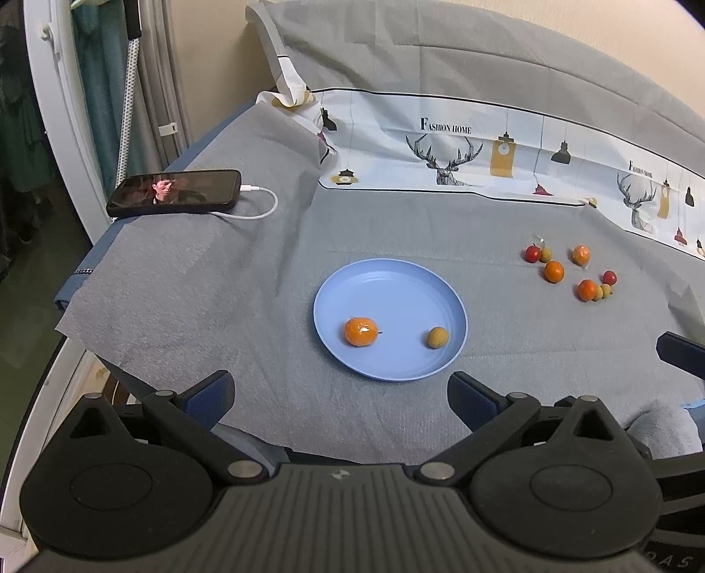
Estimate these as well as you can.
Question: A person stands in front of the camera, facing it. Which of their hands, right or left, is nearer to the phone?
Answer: right

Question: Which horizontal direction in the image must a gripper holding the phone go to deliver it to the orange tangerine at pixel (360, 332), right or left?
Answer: right

